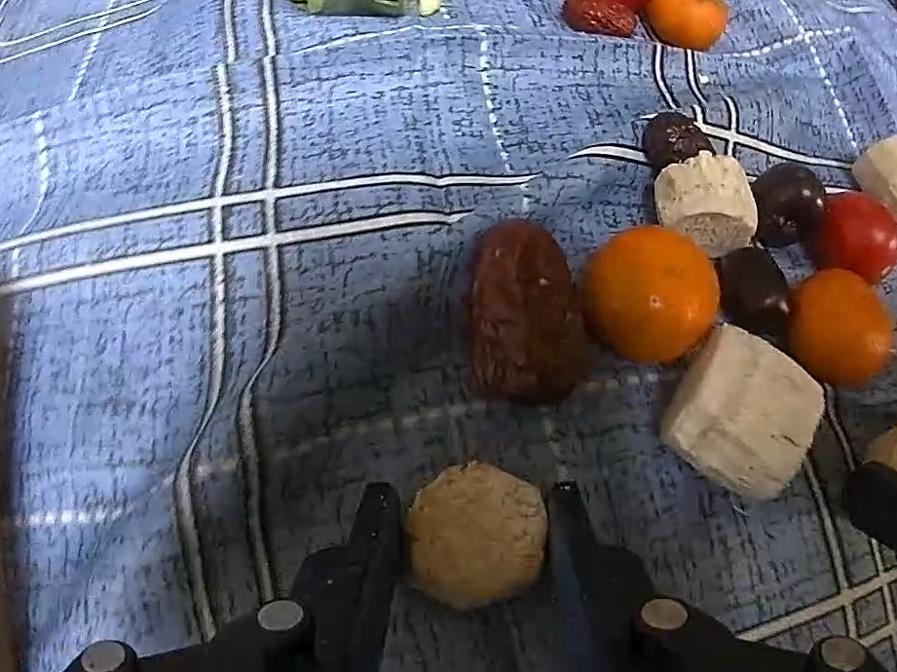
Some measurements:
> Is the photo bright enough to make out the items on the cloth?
Yes, it's bright enough.
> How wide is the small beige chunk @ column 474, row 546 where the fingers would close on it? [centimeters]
The span of the small beige chunk @ column 474, row 546 from edge to edge is 2.7 centimetres.
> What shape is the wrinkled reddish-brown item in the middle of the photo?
It is elongated, like an oval with rounded ends.
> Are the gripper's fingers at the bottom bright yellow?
No, the gripper's fingers are black.
